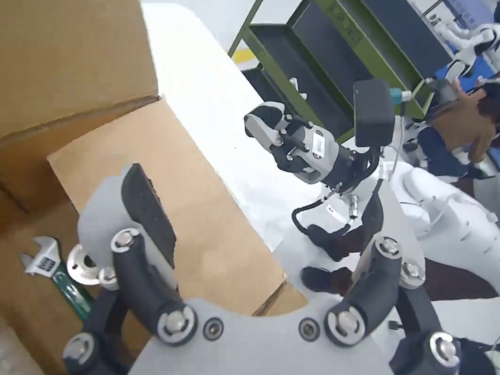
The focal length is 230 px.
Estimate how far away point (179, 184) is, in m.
0.220
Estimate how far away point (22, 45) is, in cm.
14.2
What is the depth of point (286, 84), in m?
0.934
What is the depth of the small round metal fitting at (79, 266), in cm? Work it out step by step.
Real size ≈ 4.9 cm
Edge pixels: (69, 252), (94, 285)
Apparent size = sqrt((94 - 69)^2 + (285 - 252)^2) = 41 px
Depth = focal length * real size / apparent size = 230 * 4.9 / 41 = 27.5 cm
